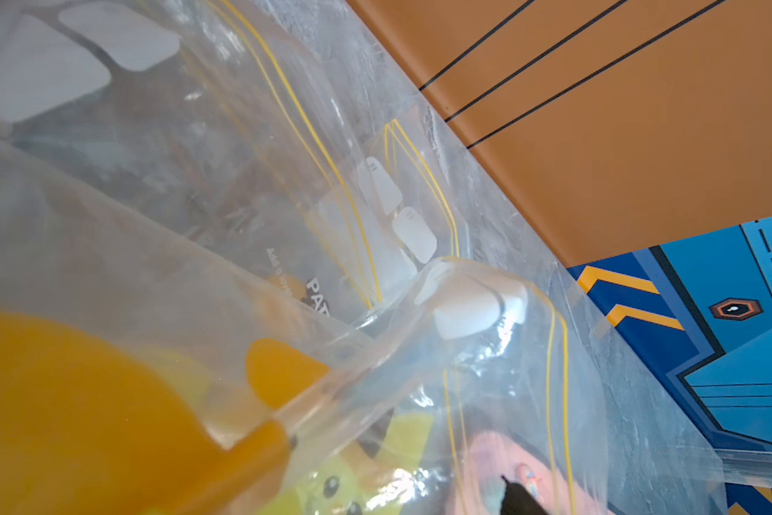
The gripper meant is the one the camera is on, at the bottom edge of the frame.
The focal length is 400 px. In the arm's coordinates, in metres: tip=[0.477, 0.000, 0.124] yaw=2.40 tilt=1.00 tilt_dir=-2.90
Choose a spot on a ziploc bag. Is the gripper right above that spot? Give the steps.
Ziploc bag: at (142, 79)
Going straight down, the gripper lands at: (216, 467)
Offset right in the picture: about -0.053 m
Offset up in the picture: about 0.157 m
Picture right, in the arm's axes = (cos(yaw), sin(yaw)) = (cos(2.40), sin(2.40)) = (-0.737, 0.675)
Picture up, in the arm's axes = (-sin(yaw), cos(yaw)) = (-0.675, -0.737)
Move = offset right * picture right + offset up * picture up = -0.053 * (-0.737, 0.675) + 0.157 * (-0.675, -0.737) = (-0.067, -0.151) m
New position = tip + move = (0.477, 0.000) + (-0.067, -0.151) = (0.410, -0.151) m
Distance to move = sqrt((-0.067)^2 + (-0.151)^2) = 0.165 m
Lined up (within 0.02 m)? 0.165 >= 0.02, so no
